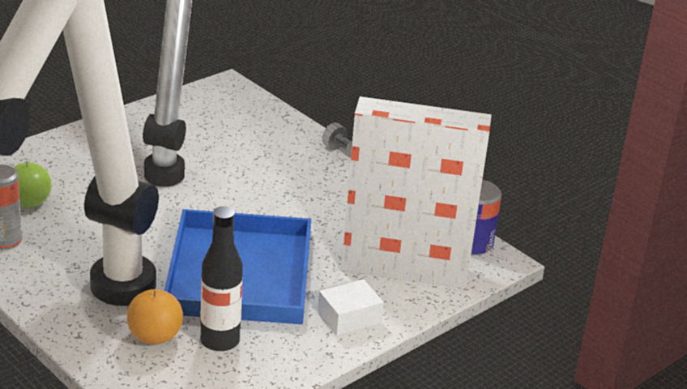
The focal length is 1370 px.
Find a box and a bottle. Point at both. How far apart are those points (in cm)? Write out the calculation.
Box: pixel (350, 307), depth ≈ 209.2 cm
Bottle: pixel (221, 286), depth ≈ 198.2 cm
Gap in the image plane ≈ 19.1 cm
Depth gap = 209.2 - 198.2 = 11.0 cm
Total distance = √(gap in the image plane² + depth gap²) = √(19.1² + 11.0²) = 22.0 cm
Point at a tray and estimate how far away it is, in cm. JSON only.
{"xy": [263, 259], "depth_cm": 224.6}
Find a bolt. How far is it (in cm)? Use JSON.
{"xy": [336, 137], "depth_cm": 254.2}
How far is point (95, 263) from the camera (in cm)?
215.0
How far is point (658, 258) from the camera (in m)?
3.042
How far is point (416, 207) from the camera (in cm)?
215.5
